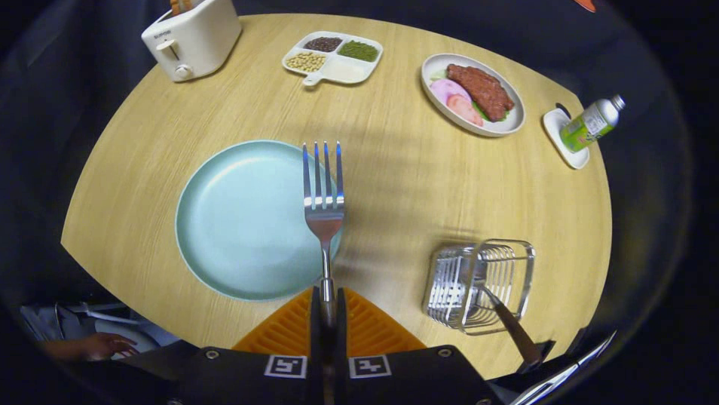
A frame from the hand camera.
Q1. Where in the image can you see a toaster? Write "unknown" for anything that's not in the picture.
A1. (192, 35)

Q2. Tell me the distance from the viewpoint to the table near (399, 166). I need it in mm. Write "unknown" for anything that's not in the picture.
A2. Close to 316 millimetres.

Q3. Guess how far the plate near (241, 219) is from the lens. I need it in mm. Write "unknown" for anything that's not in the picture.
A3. About 271 millimetres from the camera.

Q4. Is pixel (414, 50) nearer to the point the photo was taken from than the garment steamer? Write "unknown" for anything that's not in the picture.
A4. unknown

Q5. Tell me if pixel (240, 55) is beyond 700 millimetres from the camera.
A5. no

